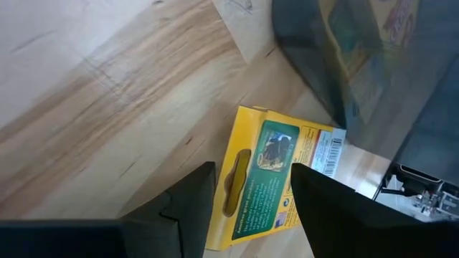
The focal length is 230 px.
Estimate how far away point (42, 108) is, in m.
0.068
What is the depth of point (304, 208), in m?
0.091
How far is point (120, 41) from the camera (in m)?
0.075
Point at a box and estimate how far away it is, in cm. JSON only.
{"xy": [276, 140], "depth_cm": 11.5}
